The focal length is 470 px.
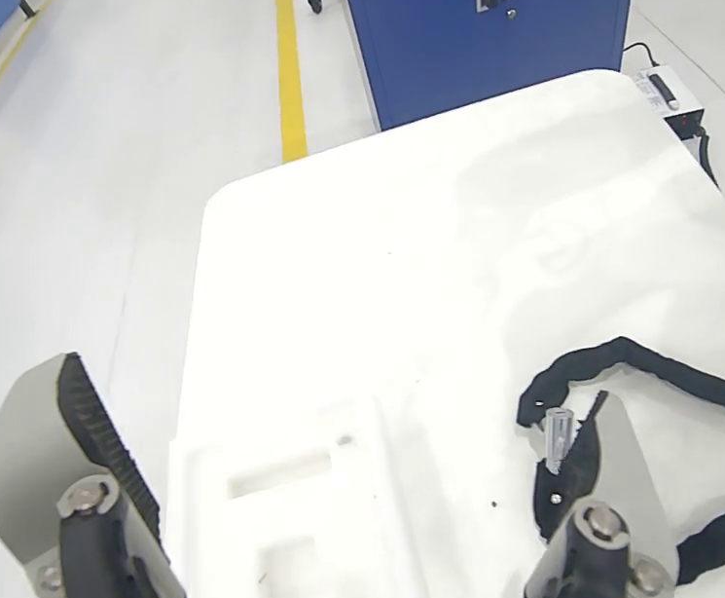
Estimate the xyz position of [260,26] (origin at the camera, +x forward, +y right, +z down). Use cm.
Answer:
(263.3, -53.9, -142.6)

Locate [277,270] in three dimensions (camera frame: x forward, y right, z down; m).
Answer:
(0.591, -0.105, -0.035)

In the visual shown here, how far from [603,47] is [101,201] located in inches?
75.06

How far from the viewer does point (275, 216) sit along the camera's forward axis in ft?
2.15

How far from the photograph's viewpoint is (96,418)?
97mm

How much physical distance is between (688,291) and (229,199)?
586 millimetres

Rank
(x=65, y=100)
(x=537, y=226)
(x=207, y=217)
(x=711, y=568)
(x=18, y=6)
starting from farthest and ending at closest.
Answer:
1. (x=18, y=6)
2. (x=65, y=100)
3. (x=207, y=217)
4. (x=537, y=226)
5. (x=711, y=568)

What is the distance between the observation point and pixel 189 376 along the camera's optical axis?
51.7 centimetres

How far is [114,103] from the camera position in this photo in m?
2.60

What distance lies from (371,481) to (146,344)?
1.28 m

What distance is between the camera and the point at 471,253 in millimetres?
522

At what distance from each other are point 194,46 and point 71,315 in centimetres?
182.1

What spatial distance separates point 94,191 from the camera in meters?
2.10

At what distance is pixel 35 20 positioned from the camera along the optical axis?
4.23 meters

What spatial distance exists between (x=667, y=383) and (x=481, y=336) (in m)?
0.16

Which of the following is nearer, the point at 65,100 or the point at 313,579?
the point at 313,579

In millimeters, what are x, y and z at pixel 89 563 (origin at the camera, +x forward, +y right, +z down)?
(69, -45, 43)

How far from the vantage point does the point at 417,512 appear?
36.5 cm

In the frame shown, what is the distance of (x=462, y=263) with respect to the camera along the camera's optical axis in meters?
0.52

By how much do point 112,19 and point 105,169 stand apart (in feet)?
6.61

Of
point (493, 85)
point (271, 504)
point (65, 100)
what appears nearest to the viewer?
point (271, 504)

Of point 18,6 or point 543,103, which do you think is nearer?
point 543,103

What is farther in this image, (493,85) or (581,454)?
(493,85)
